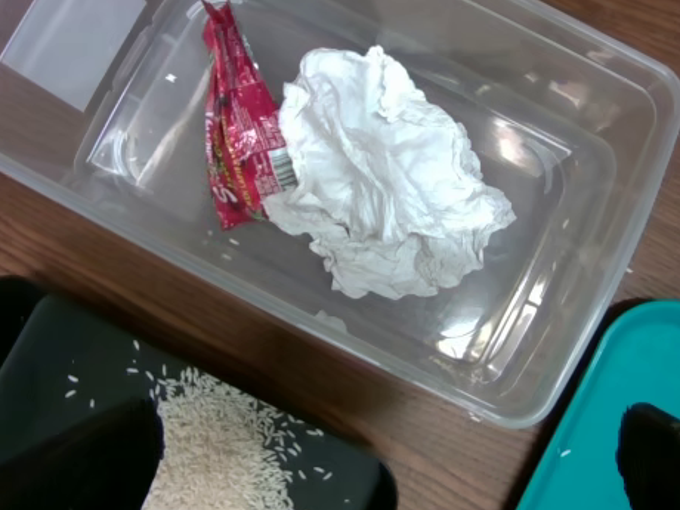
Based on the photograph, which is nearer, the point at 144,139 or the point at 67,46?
the point at 67,46

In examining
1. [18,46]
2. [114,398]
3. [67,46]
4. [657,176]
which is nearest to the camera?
[657,176]

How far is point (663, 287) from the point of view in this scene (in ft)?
0.989

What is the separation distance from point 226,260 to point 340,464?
0.150m

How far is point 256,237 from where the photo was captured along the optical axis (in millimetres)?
325

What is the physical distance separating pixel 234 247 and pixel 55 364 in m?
0.138

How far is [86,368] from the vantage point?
1.078ft

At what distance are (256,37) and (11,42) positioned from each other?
14.1 centimetres

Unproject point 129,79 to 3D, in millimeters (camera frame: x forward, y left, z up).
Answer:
(339, 141, 119)

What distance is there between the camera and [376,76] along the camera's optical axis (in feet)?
1.012

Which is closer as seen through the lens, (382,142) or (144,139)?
(382,142)

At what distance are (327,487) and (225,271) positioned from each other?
0.153 meters

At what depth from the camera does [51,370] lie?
0.331 m

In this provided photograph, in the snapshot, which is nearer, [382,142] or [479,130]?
[382,142]

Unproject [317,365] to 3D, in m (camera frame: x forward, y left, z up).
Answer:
(0.318, 0.014, -0.072)

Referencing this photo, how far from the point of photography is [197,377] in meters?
0.317

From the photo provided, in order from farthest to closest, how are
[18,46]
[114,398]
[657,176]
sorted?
[114,398]
[18,46]
[657,176]

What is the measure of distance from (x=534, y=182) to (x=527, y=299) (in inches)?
3.11

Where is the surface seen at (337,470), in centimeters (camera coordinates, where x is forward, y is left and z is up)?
(30.6, 0.1, -13.7)

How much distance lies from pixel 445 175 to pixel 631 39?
0.180 meters

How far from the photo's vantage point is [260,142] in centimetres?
30.6

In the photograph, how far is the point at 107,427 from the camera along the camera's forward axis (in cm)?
8.3

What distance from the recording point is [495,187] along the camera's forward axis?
1.032 feet
